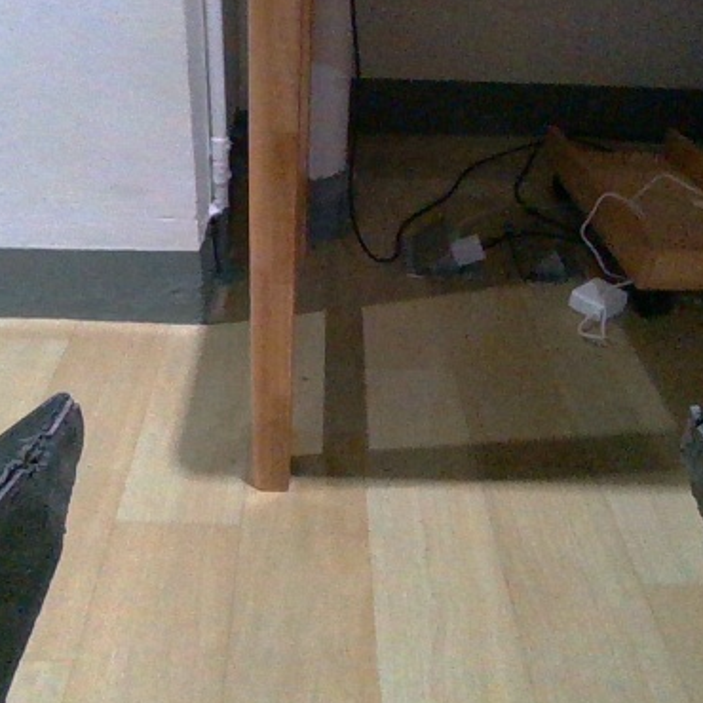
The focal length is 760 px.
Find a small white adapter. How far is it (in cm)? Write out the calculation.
Location: (601, 301)
Opposite edges: (575, 290), (622, 311)
Size in pixels = √((622 − 575)² + (311 − 290)²) = 51 px
Physical size ≈ 6.7 cm
Depth = focal length × physical size ÷ size in pixels = 760 × 6.7 ÷ 51 = 99.8 cm
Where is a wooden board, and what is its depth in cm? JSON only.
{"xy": [688, 240], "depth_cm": 105.7}
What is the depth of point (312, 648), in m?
0.61
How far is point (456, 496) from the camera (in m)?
0.76
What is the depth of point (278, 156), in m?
0.57
